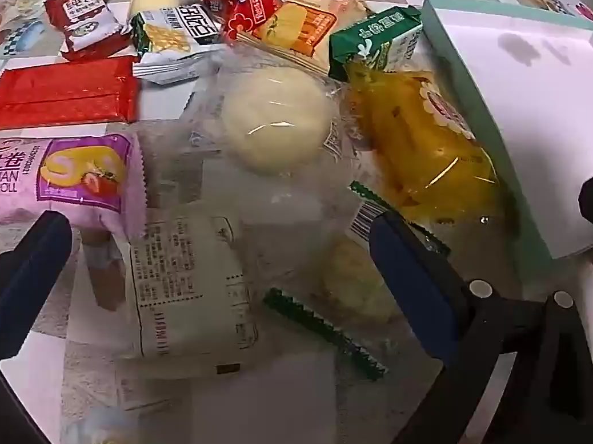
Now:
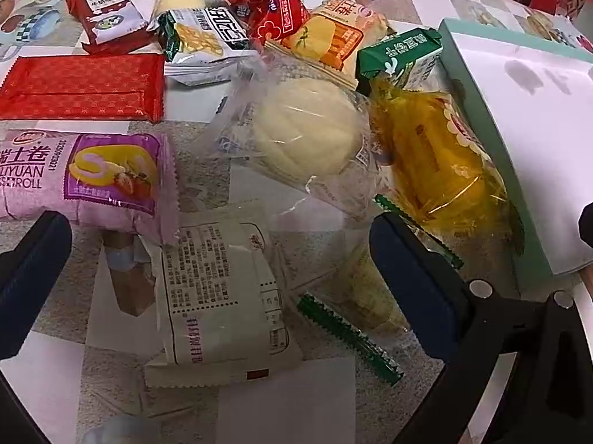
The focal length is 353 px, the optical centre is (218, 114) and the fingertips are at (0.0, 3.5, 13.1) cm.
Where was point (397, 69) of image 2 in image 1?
[372, 51]
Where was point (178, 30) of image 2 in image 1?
[147, 31]
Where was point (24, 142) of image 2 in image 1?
[3, 150]
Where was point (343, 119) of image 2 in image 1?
[309, 106]
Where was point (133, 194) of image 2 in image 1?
[99, 192]
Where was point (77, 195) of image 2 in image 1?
[48, 196]
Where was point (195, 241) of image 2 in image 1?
[163, 236]
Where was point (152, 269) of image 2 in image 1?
[123, 264]
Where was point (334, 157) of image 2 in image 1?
[302, 146]
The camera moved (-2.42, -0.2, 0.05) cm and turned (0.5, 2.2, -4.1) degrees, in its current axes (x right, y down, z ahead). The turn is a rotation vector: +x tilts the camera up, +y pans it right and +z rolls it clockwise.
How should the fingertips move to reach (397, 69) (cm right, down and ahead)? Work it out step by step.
Same point in image 1: (372, 51)
Lens distortion: too large to triangulate
Depth: about 19.5 cm
Right of the camera: about 10.9 cm
Down from the camera: about -2.7 cm
From the fingertips = (right, down, depth) - fingertips = (10.9, -2.7, 19.5) - (0.0, 3.5, 13.1) = (10.9, -6.2, 6.4) cm
Between the fingers? no
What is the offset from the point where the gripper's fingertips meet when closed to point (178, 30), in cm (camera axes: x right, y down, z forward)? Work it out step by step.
Same point in image 1: (147, 31)
Lens distortion: small
With the camera's turn undone = (147, 31) rotated by (-0.5, -2.2, 4.1) degrees = (139, 28)
Shift in x = 139 - 178 = -39 px
Pixels from centre = 139 - 218 = -79 px
Depth = (focal length * move right - pixels from centre * move ahead) / shift = (353 * (-2.42) - (-79) * 0.05) / (-39) = (-854.26 - (-3.95)) / (-39) = -850.31 / (-39) = 21.8 cm
Right of the camera = (x - centre x) * depth / focal length = (178 - 218) * 21.8 / 353 = -2.5 cm
Down from the camera = (y - centre y) * depth / focal length = (30 - 114) * 21.8 / 353 = -5.2 cm
From the fingertips = (right, down, depth) - fingertips = (-2.5, -5.2, 21.8) - (0.0, 3.5, 13.1) = (-2.5, -8.7, 8.7) cm
Between the fingers? no
